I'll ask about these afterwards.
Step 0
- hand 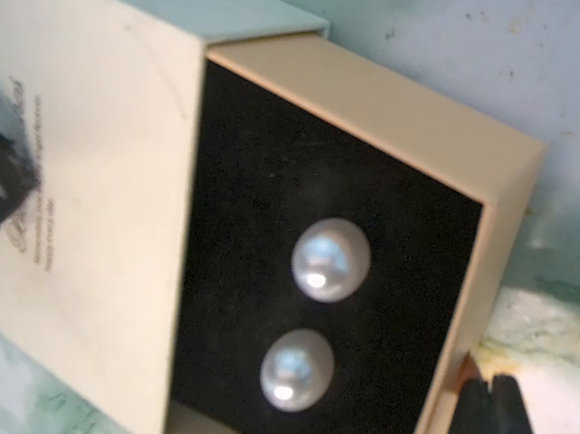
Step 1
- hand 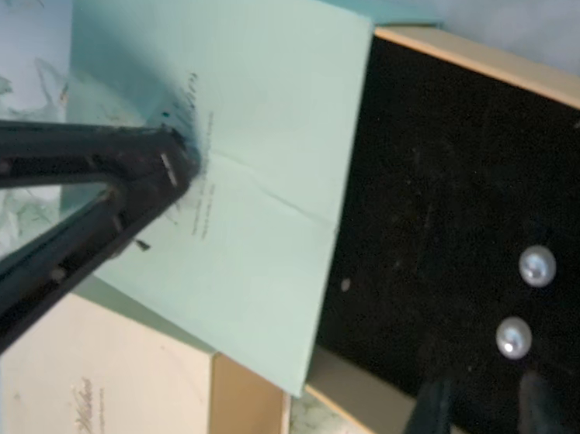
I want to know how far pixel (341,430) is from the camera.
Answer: ~193 millimeters
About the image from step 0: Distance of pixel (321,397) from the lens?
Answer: ~122 millimeters
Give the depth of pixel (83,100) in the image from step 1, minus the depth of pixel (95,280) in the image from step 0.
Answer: 33 millimeters
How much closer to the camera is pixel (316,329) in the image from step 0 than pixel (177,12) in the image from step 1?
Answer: 26 millimeters
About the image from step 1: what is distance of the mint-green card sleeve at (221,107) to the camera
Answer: ~141 millimeters
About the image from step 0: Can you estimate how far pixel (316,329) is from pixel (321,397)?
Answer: ~16 millimeters
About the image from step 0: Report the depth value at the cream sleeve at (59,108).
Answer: ~127 millimeters
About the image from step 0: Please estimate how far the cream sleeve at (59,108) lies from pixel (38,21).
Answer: ~16 millimeters
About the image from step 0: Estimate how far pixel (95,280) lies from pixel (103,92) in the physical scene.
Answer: ~42 millimeters
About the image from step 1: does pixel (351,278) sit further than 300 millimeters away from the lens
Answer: no
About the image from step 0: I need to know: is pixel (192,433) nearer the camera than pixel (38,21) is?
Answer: no
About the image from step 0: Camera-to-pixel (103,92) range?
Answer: ~117 millimeters
